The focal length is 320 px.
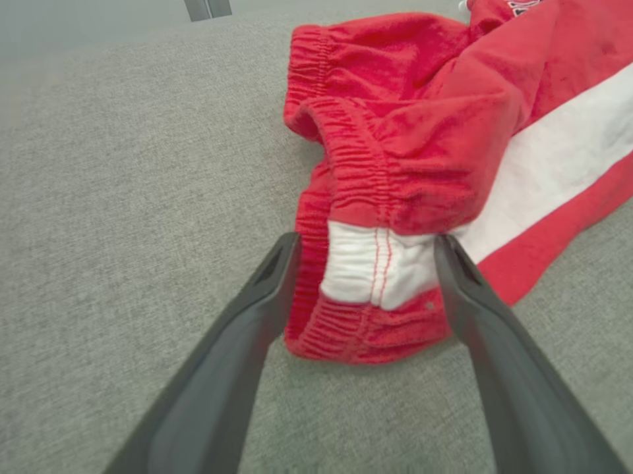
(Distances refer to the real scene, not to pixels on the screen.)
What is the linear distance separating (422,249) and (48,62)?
1.076ft

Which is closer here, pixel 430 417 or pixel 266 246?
pixel 430 417

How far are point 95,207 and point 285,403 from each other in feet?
0.406

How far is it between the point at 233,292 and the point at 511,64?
0.470 ft

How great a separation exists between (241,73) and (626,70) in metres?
0.221

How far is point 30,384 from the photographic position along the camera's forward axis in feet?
0.383

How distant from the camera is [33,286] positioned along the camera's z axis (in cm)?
13.7

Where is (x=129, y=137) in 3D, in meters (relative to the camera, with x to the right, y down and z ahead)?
(-0.101, -0.055, 0.186)

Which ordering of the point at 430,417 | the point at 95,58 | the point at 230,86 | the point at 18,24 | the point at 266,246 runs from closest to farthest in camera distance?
the point at 430,417, the point at 266,246, the point at 230,86, the point at 95,58, the point at 18,24

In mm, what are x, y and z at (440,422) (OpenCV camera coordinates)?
(41, 61, 102)

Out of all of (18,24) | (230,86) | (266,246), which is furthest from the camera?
(18,24)

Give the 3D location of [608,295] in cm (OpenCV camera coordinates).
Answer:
(12.2, 2.5, 11.8)

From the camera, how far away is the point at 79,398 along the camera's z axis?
0.113 metres

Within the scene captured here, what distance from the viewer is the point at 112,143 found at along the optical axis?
0.605 feet

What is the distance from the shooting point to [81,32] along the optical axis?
527 millimetres

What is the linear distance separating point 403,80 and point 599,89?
92 mm

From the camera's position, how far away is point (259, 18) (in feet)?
0.937

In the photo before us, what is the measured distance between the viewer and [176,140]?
18.1 cm

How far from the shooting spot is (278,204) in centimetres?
15.0

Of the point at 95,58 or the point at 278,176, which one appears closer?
the point at 278,176

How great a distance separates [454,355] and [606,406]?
5.7 centimetres

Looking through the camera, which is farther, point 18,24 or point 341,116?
point 18,24

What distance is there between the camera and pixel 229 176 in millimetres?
162
